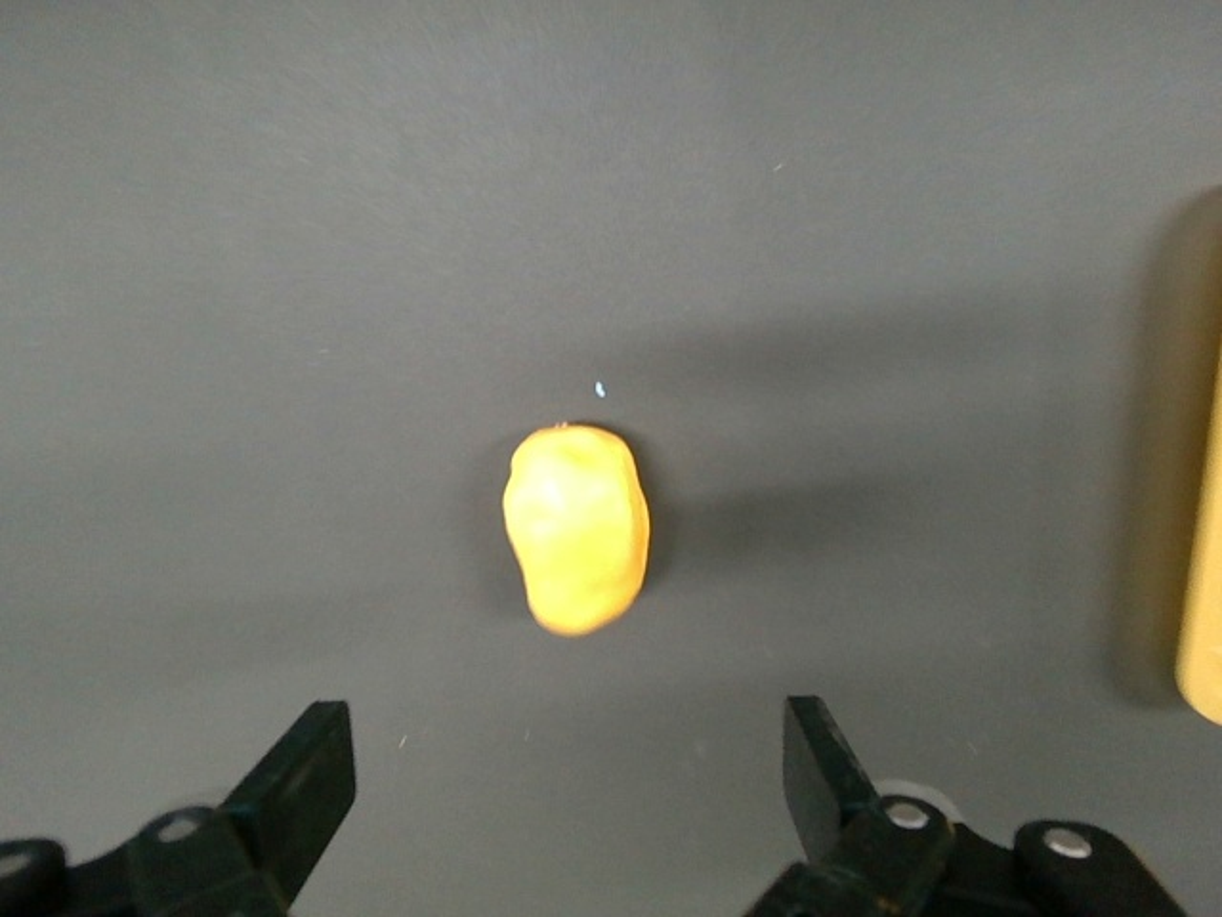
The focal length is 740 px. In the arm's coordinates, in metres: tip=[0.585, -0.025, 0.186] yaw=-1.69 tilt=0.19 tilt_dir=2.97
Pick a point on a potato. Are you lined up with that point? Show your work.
Potato: at (573, 532)
Going straight down, the gripper lands at: (594, 522)
Gap right in the picture ~ -0.009 m
Gap up in the picture ~ -0.003 m
Picture right, in the arm's axes = (cos(yaw), sin(yaw)) = (cos(-1.69), sin(-1.69)) = (-0.119, -0.993)
Picture up, in the arm's axes = (-sin(yaw), cos(yaw)) = (0.993, -0.119)
Move = gap right * picture right + gap up * picture up = -0.009 * (-0.119, -0.993) + (-0.003) * (0.993, -0.119) = (-0.002, 0.009) m
Target = tip + move = (0.585, -0.025) + (-0.002, 0.009) = (0.583, -0.016) m
Length of the move = sqrt((-0.002)**2 + 0.009**2) = 0.009 m
Lined up (within 0.02 m)? 0.009 < 0.02, so yes
